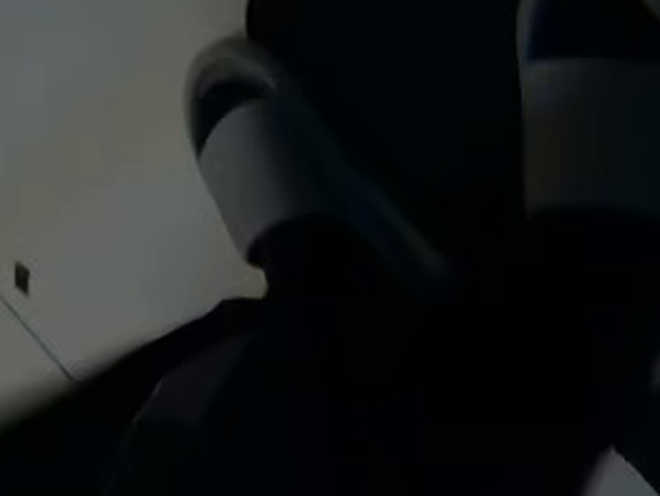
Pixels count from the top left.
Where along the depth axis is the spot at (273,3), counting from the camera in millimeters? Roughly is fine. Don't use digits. five hundred sixty-seven millimetres
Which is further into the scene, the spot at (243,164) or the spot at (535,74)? the spot at (243,164)
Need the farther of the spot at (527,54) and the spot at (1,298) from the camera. the spot at (1,298)
